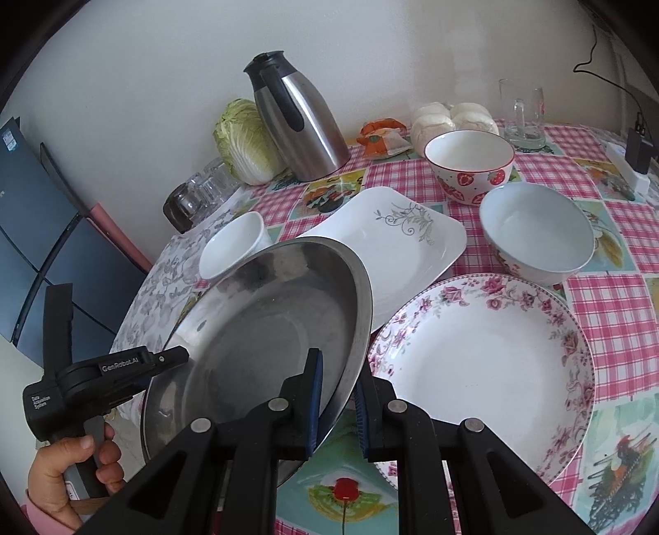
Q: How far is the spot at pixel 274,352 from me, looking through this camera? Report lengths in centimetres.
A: ~18.8 cm
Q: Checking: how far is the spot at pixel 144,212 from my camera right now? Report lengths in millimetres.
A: ~949 mm
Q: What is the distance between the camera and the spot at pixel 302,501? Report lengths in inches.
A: ~5.9 in
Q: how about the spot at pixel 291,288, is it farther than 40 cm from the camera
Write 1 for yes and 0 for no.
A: 0
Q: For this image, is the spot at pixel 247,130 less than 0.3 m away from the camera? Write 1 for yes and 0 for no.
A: 0
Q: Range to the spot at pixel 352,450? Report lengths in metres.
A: ~0.168 m
